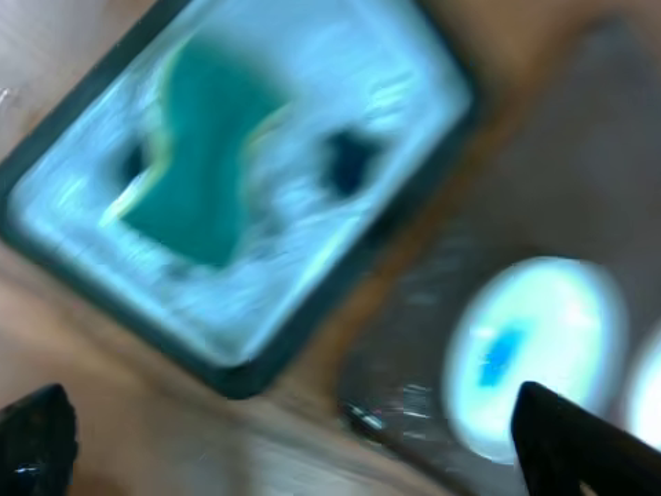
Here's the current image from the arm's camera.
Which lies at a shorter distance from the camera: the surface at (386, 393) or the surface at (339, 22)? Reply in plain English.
Between the surface at (386, 393) and the surface at (339, 22), the one more in the foreground is the surface at (339, 22).
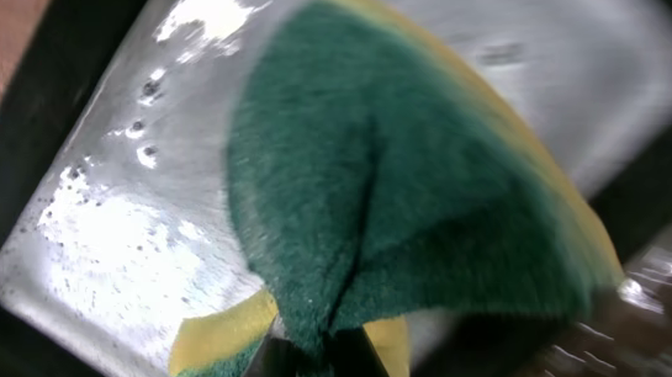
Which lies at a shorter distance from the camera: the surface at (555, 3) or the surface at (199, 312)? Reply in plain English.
Between the surface at (555, 3) and the surface at (199, 312), the one more in the foreground is the surface at (555, 3).
